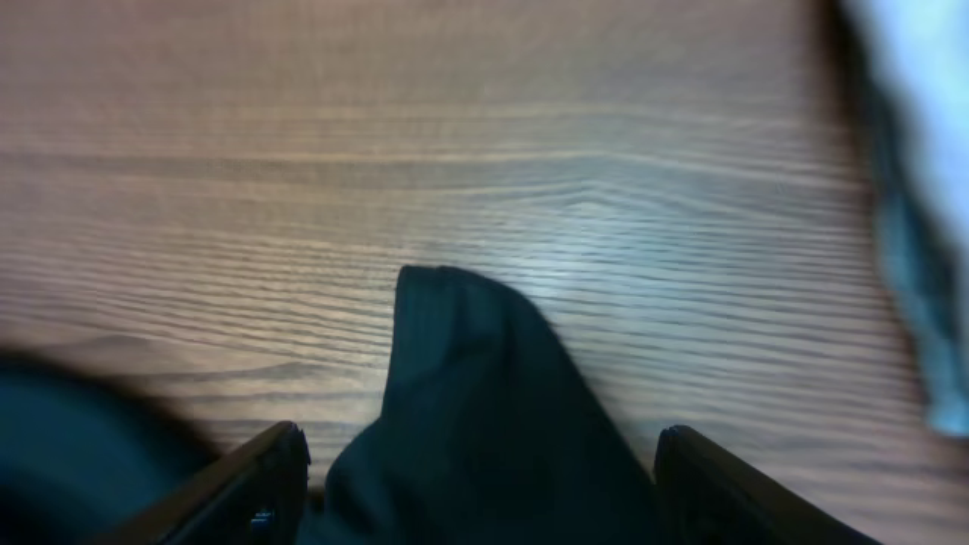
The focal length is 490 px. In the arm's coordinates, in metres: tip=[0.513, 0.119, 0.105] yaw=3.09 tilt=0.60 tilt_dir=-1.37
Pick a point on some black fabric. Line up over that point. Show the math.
Black fabric: at (492, 460)
Where the gripper would land: (524, 395)
Offset right in the picture ≈ -0.013 m
Offset up in the picture ≈ -0.026 m
Picture right, in the arm's axes = (cos(yaw), sin(yaw)) = (cos(3.09), sin(3.09)) = (-0.999, 0.052)
Picture up, in the arm's axes = (-sin(yaw), cos(yaw)) = (-0.052, -0.999)
Move = offset right · picture right + offset up · picture up = -0.013 · (-0.999, 0.052) + (-0.026) · (-0.052, -0.999) = (0.014, 0.025) m
Goal = tip + move = (0.513, 0.119) + (0.014, 0.025) = (0.527, 0.144) m
Length of the move = √(0.014² + 0.025²) = 0.029 m
Lined up before the move (within 0.02 m)? 0.029 ≥ 0.02, so no
